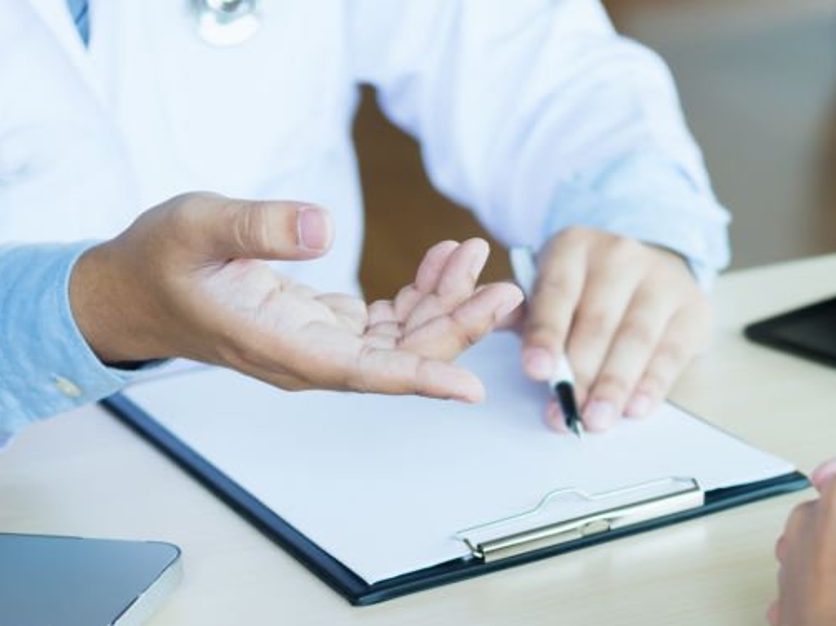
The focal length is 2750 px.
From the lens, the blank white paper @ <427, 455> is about 1.33 meters away.
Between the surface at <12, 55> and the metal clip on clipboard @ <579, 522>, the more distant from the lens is the surface at <12, 55>.
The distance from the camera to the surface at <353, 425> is 1.37 meters.
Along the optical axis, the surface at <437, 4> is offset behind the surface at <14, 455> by 0.30 meters.
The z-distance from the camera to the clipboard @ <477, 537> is 1.25 meters.
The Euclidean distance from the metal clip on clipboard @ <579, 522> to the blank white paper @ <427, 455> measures 0.11 meters.
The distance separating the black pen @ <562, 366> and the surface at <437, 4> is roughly 0.41 meters.
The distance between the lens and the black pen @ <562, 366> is 1.38 meters.
